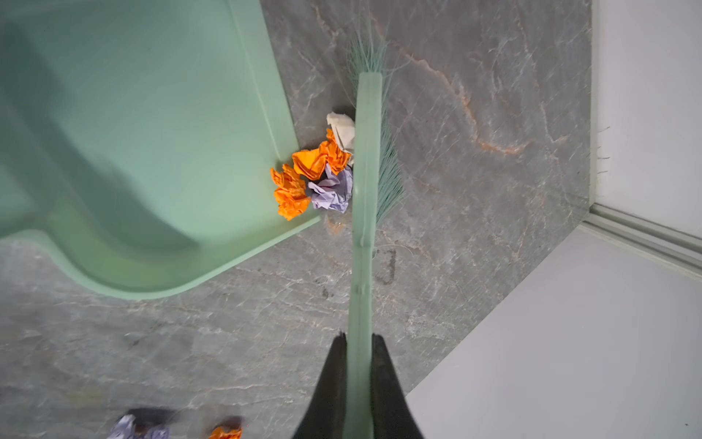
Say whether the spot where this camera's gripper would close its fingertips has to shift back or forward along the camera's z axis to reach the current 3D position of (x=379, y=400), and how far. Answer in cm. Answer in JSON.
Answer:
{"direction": "back", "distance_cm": 3.0}

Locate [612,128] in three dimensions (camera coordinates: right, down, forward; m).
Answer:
(0.344, -0.104, 0.328)

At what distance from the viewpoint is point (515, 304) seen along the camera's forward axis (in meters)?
0.421

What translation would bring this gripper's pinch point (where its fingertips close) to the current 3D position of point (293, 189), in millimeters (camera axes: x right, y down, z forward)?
(-42, -65, 77)

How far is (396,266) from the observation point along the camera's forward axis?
0.839 feet

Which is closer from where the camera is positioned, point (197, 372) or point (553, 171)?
point (197, 372)

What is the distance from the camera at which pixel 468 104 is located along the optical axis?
8.44 inches

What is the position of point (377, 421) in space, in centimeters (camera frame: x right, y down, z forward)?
(0.5, 4.8, 6.1)

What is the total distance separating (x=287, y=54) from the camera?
0.147 m

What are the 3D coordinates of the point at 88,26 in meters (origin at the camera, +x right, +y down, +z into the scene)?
(-0.122, -0.079, 0.112)

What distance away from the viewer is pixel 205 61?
13.3cm

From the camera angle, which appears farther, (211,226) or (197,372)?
(197,372)

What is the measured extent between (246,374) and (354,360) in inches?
8.27

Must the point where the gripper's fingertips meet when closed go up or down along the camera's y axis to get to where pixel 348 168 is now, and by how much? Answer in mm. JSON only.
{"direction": "up", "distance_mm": 80}

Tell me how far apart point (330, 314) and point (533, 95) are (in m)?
0.283

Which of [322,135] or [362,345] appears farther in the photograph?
[322,135]

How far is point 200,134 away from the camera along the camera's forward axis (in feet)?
0.476

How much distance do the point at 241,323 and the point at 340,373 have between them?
0.167 metres

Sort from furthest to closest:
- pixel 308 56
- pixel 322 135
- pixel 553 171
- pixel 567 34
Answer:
pixel 553 171 → pixel 567 34 → pixel 322 135 → pixel 308 56

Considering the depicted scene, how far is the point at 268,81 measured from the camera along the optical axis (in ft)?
0.487

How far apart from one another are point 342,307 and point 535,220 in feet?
0.915

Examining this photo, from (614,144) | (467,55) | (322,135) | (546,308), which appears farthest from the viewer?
(546,308)

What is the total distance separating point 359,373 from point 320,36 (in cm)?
16.6

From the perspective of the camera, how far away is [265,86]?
0.149 meters

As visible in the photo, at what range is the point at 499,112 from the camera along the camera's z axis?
0.232 m

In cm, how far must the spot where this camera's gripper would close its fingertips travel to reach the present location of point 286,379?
20.7

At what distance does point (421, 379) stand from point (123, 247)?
1.313 ft
